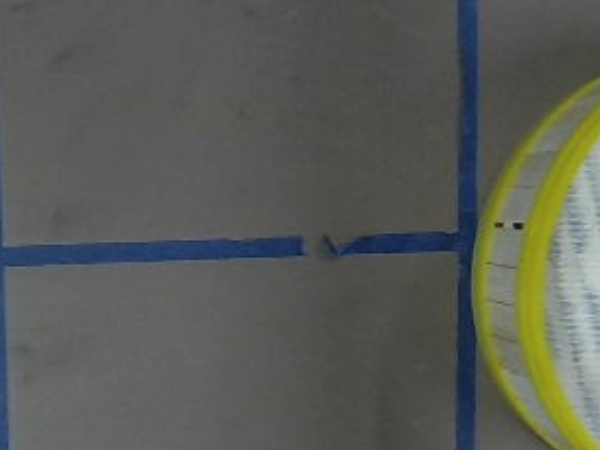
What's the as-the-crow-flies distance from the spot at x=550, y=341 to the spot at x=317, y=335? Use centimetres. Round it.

11

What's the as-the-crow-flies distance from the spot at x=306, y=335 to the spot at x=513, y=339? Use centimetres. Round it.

10

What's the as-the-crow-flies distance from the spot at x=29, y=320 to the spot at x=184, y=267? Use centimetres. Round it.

8

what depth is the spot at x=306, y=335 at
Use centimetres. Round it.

51

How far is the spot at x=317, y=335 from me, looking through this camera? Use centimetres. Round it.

51

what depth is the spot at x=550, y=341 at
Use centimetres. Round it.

51

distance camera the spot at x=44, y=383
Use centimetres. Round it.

49

